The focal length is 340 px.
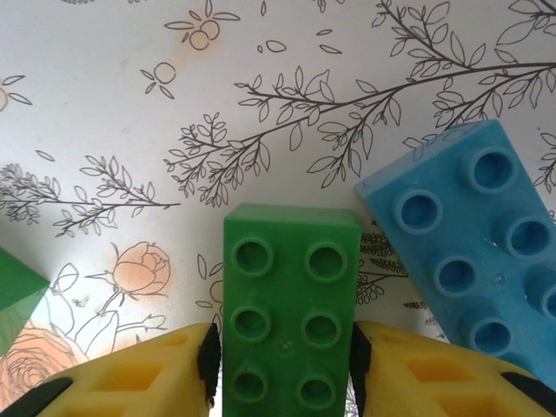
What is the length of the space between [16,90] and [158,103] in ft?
0.138

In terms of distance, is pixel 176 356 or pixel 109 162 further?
pixel 109 162

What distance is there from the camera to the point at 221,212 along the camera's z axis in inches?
3.82

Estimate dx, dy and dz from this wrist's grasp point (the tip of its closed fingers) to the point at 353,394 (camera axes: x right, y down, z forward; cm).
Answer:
(2.1, 2.2, 1.0)

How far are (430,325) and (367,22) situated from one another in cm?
8.5

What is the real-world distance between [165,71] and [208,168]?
0.093 feet

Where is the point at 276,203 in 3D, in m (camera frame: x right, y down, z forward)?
(-0.001, -0.001, 0.095)

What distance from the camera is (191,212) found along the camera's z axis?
0.321 feet

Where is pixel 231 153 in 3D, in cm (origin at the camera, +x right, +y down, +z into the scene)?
(-1.4, -1.5, 9.4)

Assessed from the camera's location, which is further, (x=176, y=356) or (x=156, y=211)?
(x=156, y=211)

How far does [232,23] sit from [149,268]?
0.239ft

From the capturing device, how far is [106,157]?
0.097 metres

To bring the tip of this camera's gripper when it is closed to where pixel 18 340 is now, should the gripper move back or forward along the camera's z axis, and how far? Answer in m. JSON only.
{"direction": "forward", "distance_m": 0.018}

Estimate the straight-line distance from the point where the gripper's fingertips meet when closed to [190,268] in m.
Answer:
0.034

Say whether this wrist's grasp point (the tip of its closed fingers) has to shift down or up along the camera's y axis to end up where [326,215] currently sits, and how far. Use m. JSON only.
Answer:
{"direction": "up", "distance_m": 0.034}

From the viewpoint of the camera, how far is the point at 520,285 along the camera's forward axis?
74mm

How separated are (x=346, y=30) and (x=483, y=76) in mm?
36

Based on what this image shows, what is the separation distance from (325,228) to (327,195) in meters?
0.017

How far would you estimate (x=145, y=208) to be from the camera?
9.9cm

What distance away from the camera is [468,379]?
63 millimetres

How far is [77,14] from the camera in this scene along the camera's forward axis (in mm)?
91

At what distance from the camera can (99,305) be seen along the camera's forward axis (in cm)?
10.6

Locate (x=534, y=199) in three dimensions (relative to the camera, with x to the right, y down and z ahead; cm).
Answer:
(5.3, -0.2, 6.9)

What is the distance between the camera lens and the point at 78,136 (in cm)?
9.7

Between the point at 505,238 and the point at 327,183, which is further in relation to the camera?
the point at 327,183
